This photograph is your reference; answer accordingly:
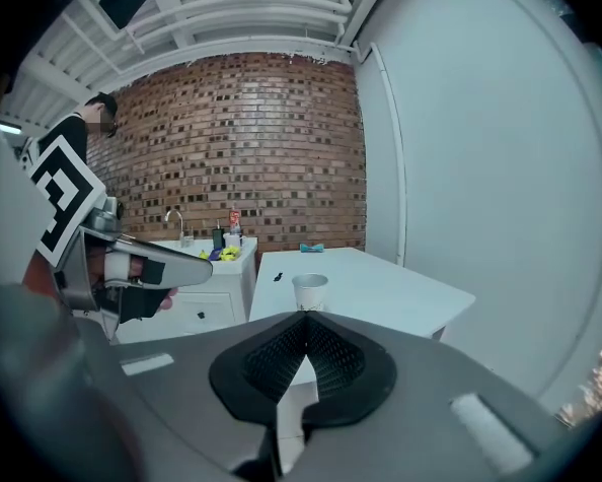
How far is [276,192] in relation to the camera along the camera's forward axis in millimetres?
1025

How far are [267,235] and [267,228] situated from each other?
0.165 ft

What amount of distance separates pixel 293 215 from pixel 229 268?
628 mm

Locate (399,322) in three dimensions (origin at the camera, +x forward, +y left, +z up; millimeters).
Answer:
(268, -208, -175)

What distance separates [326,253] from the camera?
0.88 m

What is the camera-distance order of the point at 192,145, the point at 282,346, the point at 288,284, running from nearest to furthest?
the point at 282,346
the point at 288,284
the point at 192,145

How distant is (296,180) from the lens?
1034mm

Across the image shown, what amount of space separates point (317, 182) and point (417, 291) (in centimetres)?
92.7

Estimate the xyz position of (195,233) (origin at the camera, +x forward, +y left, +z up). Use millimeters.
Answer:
(977, 764, 47)

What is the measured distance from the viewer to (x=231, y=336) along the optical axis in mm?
69

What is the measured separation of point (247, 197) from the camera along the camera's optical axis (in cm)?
99.8

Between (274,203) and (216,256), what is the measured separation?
552 mm

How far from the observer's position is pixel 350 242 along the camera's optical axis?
1.18 m

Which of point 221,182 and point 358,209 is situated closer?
point 221,182

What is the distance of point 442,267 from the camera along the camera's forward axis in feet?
1.78

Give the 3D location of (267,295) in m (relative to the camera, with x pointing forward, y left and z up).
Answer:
(0.414, 0.096, -0.155)

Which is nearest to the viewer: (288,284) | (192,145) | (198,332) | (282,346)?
(282,346)

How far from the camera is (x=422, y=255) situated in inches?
25.96

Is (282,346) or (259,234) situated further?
(259,234)

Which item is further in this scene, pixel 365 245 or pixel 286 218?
pixel 365 245

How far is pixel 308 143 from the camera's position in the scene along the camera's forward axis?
100.4 cm

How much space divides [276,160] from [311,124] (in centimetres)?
41.2

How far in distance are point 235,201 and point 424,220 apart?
45.02 inches
